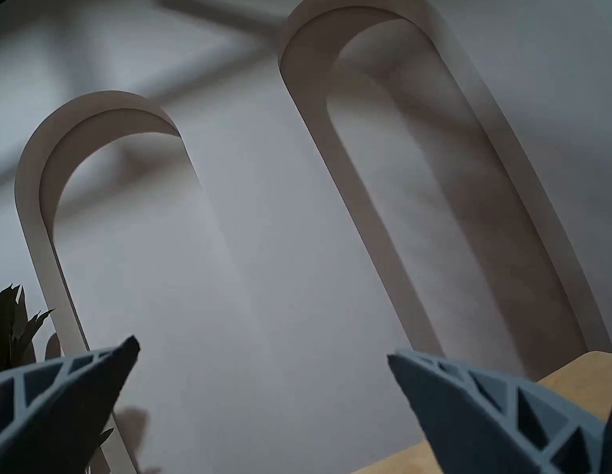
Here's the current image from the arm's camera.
Operator: Looking at this photo, what's the depth of the point at (x=426, y=76)? (Unit: feet) Answer in JSON.
Robot: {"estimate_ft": 6.1}
Operator: Give me the range from the camera to the point at (x=281, y=330). (Unit: feet) Answer in JSON.
Robot: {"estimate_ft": 4.9}
Operator: If I'm looking through this camera, how far away is the point at (x=269, y=360)? (Unit: feet) Answer in JSON.
Robot: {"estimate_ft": 5.3}
Operator: Tell me the distance from the viewpoint to the point at (x=475, y=324). (Unit: feet) Answer in JSON.
Robot: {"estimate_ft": 5.5}
Operator: Which is the more faraway one, the point at (x=367, y=61) or the point at (x=222, y=375)? Answer in JSON.
Robot: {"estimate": "point at (x=367, y=61)"}
Operator: Quick check: how far is the point at (x=222, y=375) from the point at (x=11, y=67)? (Unit: feet) Answer in JSON.
Robot: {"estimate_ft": 5.8}
